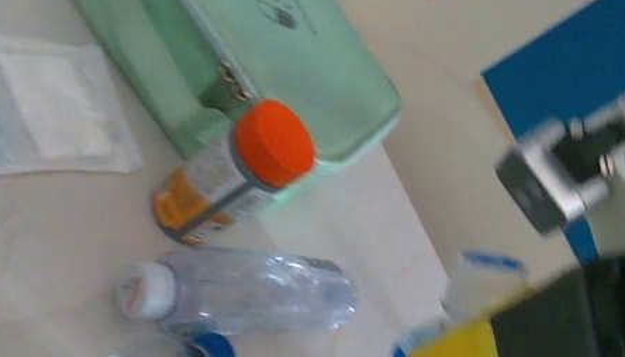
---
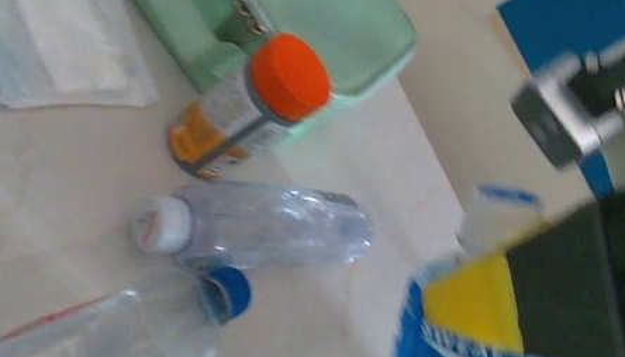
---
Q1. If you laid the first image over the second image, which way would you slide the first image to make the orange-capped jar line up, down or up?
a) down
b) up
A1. b

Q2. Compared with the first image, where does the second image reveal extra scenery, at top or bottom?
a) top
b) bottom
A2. b

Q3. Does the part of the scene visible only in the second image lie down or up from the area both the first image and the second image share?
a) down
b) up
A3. a

